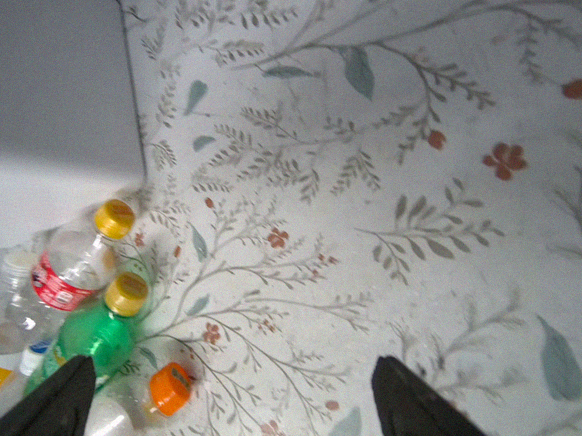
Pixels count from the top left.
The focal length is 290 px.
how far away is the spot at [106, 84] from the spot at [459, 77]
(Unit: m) 0.256 m
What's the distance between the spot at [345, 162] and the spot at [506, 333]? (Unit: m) 0.114 m
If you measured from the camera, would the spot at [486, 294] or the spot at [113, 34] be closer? the spot at [486, 294]
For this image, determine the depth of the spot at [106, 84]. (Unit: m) 0.223 m
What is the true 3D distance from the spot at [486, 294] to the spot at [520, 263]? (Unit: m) 0.020 m
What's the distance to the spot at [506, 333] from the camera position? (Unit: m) 0.168 m
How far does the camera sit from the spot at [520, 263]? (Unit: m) 0.167 m
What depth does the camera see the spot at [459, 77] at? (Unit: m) 0.175 m
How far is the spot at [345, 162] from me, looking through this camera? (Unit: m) 0.193 m
